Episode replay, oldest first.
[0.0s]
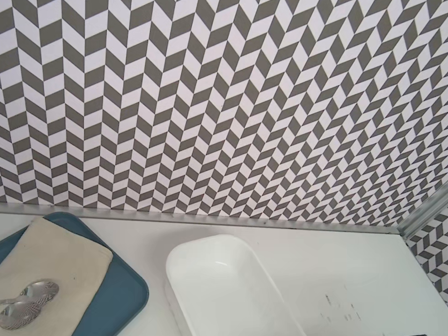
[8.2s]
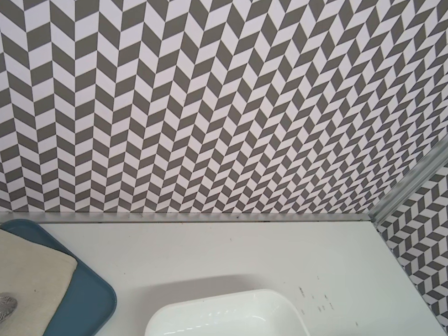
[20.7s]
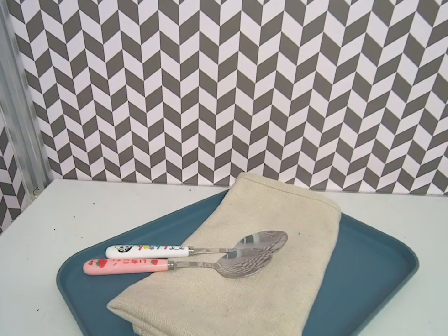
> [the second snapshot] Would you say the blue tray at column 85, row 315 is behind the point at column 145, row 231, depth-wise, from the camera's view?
No
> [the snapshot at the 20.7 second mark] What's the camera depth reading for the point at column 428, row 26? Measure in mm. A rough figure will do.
417
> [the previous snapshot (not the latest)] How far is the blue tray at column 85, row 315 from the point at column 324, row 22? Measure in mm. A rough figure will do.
503
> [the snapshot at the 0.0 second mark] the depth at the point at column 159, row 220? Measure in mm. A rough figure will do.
591
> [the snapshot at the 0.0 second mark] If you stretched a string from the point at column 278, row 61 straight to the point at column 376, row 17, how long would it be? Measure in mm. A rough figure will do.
131
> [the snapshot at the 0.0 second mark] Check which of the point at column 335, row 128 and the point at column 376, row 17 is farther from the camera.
point at column 335, row 128
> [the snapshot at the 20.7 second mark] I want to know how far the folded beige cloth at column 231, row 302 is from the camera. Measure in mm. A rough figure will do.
250
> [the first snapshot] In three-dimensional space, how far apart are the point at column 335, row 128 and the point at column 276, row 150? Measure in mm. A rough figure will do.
105
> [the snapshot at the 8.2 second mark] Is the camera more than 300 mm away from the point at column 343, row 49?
Yes
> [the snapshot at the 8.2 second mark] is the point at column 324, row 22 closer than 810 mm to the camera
Yes
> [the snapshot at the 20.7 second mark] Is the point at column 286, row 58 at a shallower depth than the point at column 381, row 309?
No
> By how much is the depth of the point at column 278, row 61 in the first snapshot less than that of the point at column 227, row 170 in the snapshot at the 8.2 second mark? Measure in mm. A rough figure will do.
114
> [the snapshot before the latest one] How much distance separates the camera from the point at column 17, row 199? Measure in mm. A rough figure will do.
447
